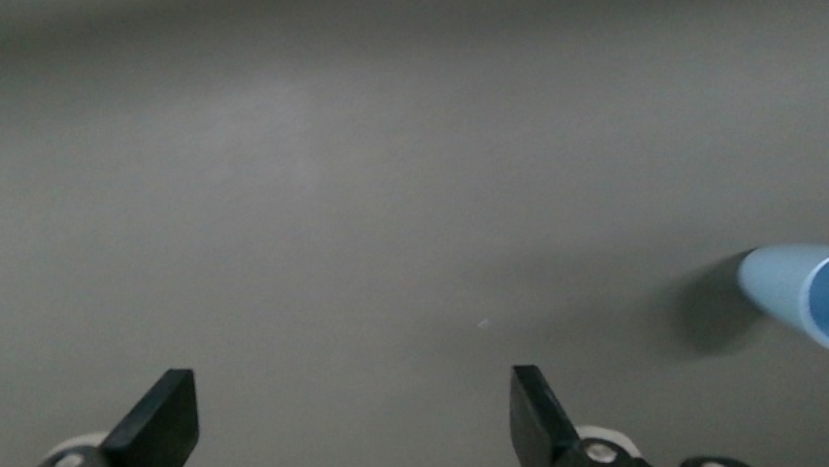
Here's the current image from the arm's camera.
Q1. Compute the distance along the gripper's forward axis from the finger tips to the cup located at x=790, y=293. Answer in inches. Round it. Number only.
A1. 11

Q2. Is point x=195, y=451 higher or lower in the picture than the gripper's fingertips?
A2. lower

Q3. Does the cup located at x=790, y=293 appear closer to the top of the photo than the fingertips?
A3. yes

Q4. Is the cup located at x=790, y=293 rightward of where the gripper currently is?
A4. yes

